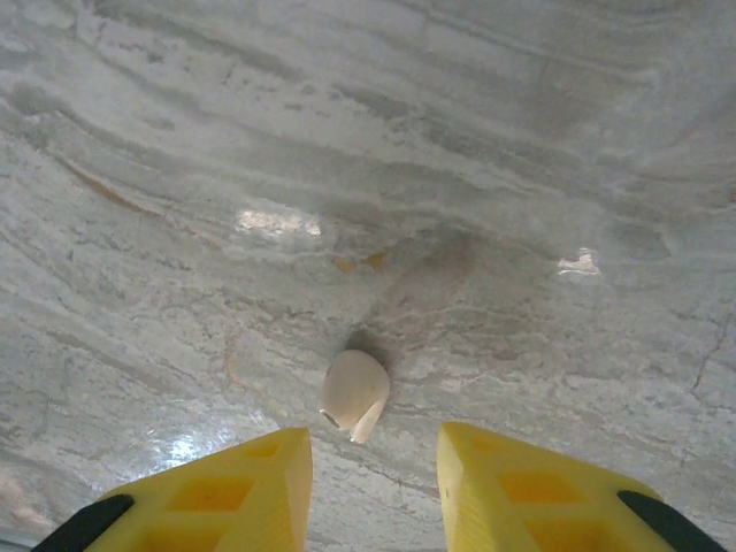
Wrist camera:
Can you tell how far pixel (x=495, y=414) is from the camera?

Approximately 0.114m

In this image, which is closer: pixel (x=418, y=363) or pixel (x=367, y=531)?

Pixel (x=418, y=363)

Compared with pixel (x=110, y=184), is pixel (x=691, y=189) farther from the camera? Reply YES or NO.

NO

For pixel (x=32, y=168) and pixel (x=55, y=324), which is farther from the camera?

Pixel (x=55, y=324)

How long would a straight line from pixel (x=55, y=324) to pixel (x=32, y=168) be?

Approximately 0.049m

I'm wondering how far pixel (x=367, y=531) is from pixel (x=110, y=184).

Approximately 0.134m

